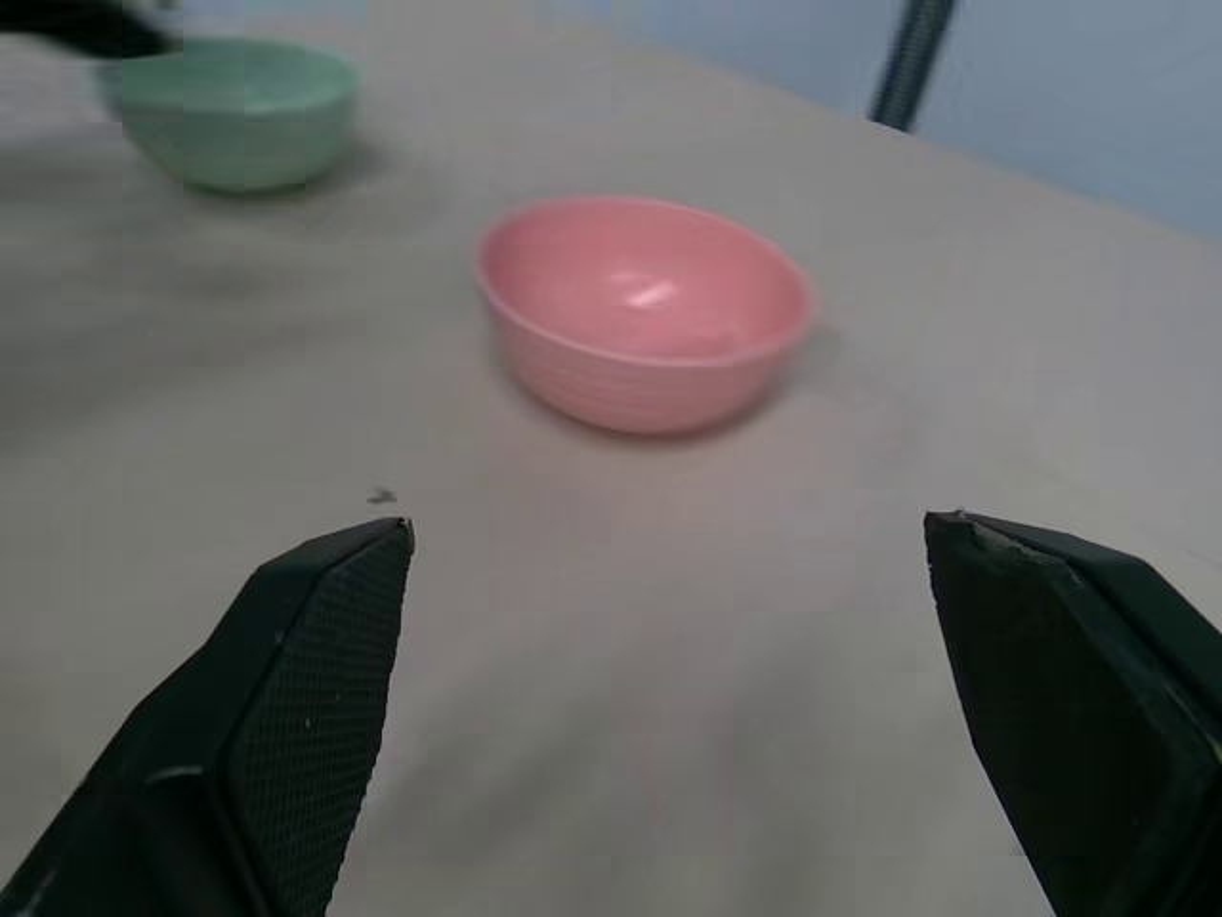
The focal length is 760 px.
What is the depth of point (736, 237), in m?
0.34
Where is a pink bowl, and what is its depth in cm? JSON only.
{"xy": [640, 308], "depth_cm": 34.3}
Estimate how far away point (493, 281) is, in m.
0.30
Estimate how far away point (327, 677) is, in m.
0.07
